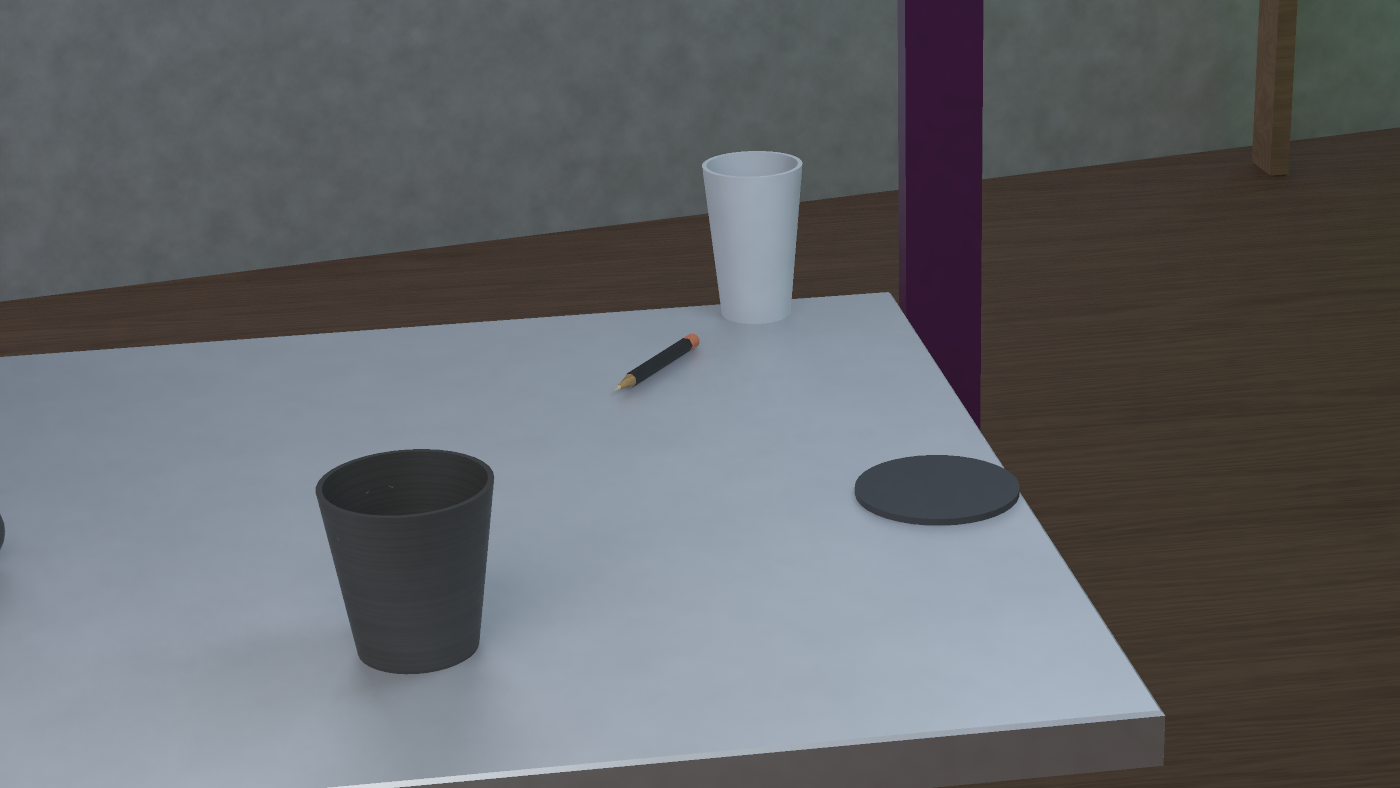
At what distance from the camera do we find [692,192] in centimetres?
446.4

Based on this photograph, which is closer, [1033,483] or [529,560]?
[529,560]

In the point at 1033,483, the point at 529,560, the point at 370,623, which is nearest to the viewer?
the point at 370,623

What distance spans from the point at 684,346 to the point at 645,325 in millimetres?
70

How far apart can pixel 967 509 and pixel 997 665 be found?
0.178 m

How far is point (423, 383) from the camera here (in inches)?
61.80

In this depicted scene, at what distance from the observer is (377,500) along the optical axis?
1224 millimetres

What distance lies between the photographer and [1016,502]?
4.463 feet

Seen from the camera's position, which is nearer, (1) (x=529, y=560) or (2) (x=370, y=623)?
(2) (x=370, y=623)

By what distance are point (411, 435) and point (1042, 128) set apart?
330.3cm

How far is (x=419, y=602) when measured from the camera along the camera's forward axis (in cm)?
117.1

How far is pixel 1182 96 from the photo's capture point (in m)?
4.712

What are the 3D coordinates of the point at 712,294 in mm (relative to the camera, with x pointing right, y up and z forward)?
(21, 164, 4049)

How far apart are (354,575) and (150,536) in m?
0.230

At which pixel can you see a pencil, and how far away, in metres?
[659,361], 1.572 metres

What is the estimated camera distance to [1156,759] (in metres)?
1.138

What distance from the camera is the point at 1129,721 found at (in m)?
1.129

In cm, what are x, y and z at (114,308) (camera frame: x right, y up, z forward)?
(-97.1, 14.2, 408.4)
